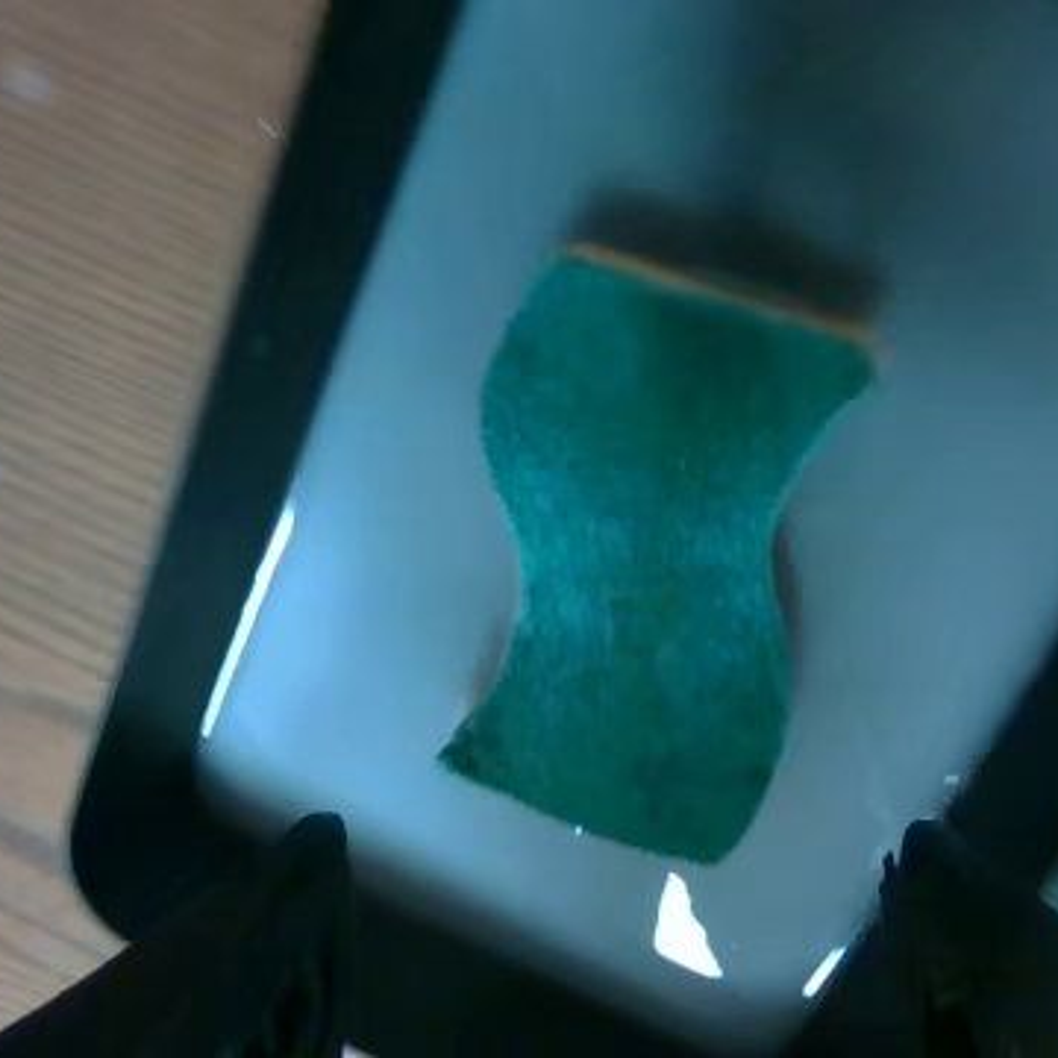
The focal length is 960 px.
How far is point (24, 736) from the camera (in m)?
0.25
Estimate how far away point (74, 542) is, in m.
0.24
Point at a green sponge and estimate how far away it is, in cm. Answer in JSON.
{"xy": [668, 386], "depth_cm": 17.7}
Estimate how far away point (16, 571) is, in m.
0.24
